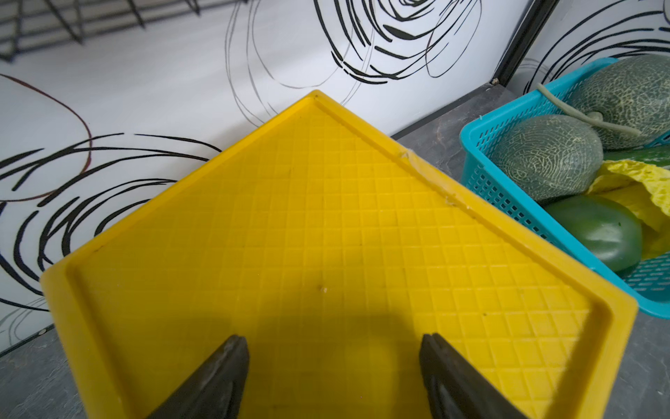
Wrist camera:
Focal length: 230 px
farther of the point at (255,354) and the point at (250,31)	The point at (250,31).
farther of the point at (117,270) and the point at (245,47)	The point at (245,47).
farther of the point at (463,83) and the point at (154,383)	The point at (463,83).
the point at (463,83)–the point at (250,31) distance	0.462 m.
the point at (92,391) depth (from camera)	0.088 m.
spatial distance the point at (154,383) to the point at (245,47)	0.273 m.
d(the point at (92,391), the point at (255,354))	0.061 m.
